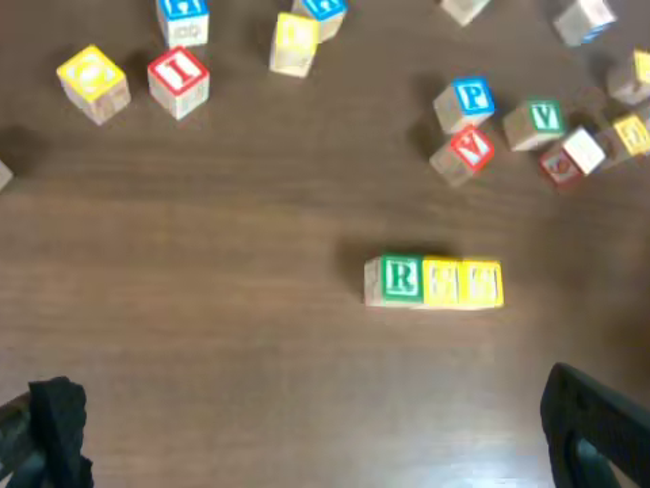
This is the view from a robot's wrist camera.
In this picture, how far from the camera is the yellow cubes seen at (443,283) (centimetres)? Reply in plain English. Roughly 30.1 centimetres from the viewpoint.
Out of the spot at (509,63) and the spot at (188,136), which one is the farther away? Reply in plain English. The more distant is the spot at (509,63).
Need to know if the spot at (618,434) is further from the camera than the spot at (249,416). no
Could you tell me how far apart the yellow cubes seen at (443,283) and the spot at (83,113) really are (centimetres)? Reply in plain English. approx 27.3 centimetres
how far apart the spot at (509,63) and the spot at (77,250)
Use centimetres. Reply in plain English. roughly 39.6 centimetres
